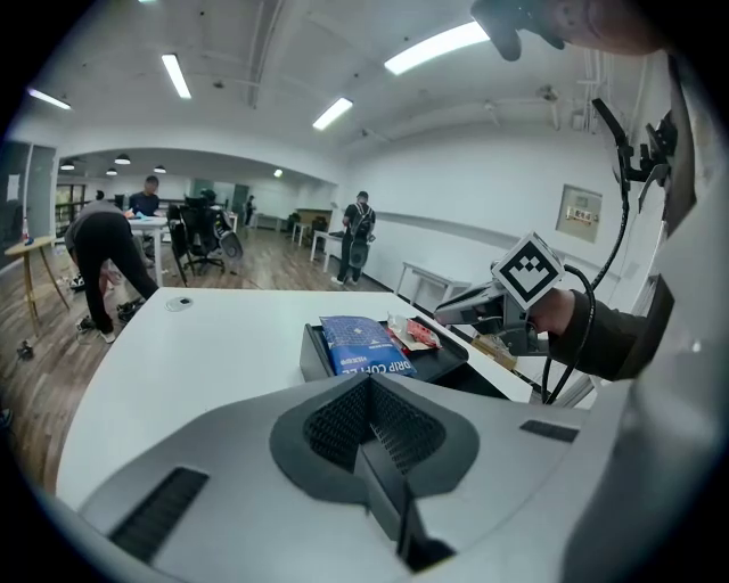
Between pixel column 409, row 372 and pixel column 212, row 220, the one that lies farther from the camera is pixel column 212, row 220.
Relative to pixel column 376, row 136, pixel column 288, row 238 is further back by 8.6 ft.
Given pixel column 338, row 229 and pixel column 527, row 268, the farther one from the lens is pixel column 338, row 229.
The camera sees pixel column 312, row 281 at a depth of 9.1 ft.
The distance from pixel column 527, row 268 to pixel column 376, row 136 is 13.0 ft.
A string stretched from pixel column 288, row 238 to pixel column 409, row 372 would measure 20.0 ft.
